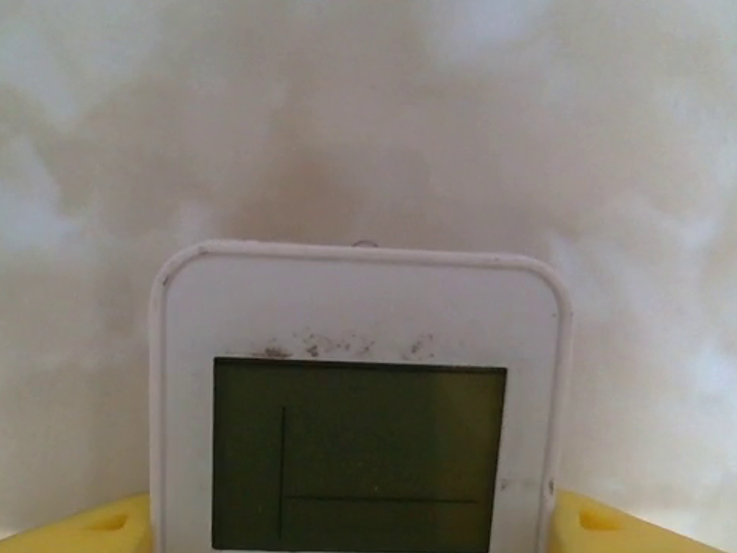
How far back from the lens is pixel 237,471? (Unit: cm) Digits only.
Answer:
7.4
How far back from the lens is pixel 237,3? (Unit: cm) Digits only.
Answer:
8.7
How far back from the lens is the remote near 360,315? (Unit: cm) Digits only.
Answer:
7.4
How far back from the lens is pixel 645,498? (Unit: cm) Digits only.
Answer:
9.8
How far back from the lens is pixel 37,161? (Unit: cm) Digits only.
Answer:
8.7
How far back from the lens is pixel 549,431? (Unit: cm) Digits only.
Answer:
7.7
